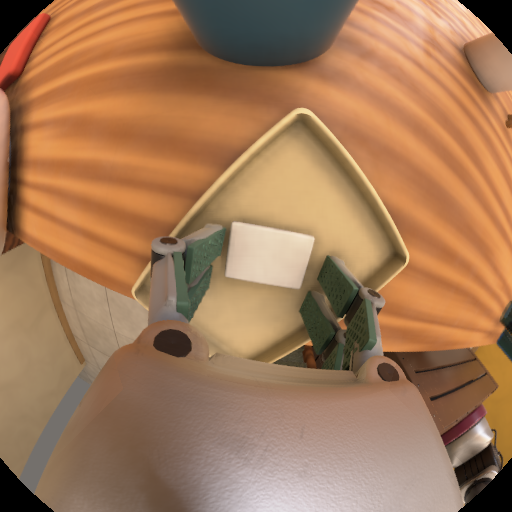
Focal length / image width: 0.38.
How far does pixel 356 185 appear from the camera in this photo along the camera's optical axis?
111 mm

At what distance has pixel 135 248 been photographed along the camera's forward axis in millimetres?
142

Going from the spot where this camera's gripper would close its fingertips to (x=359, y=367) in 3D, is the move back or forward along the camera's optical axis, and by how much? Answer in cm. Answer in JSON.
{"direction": "back", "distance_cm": 7.8}

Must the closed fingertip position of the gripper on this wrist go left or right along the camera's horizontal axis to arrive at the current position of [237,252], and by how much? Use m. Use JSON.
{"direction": "left", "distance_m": 0.019}

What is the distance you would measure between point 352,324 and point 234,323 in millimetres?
104

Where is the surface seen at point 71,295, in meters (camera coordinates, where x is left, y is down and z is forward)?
(1.598, 0.342, 1.141)

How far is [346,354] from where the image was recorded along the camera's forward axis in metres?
0.067

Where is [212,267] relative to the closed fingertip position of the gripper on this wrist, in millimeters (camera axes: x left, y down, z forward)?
(38, -8, 10)

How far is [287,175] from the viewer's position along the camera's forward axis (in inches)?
4.53

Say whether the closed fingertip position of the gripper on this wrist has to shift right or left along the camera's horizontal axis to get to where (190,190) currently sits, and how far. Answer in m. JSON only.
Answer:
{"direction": "left", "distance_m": 0.051}

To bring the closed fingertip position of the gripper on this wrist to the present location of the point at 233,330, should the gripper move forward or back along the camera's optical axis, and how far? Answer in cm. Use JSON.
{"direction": "forward", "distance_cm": 3.5}

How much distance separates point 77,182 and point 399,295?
323 millimetres

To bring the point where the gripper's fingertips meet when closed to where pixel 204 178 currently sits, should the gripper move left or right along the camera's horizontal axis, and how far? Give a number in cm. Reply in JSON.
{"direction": "left", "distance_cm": 4.1}

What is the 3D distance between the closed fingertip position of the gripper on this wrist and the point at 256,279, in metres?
0.009

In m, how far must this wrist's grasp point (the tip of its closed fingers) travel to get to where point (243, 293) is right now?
0.028

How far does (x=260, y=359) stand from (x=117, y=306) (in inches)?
55.20

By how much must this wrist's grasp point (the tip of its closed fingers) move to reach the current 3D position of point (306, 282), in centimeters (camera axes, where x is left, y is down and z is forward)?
(-3.1, 0.3, 1.4)

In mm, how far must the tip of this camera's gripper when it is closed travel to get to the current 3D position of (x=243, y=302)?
35

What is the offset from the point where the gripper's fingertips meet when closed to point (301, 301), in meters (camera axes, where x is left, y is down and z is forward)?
(-0.029, 0.019, 0.021)

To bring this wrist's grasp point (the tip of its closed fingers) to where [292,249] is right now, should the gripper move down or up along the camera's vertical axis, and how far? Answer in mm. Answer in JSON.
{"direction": "up", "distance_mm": 21}
